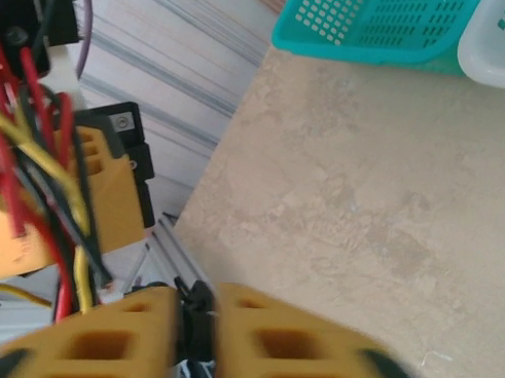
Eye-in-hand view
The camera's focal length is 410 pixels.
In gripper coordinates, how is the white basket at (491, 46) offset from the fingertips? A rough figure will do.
9 inches to the right, 0 inches up and 10 inches forward

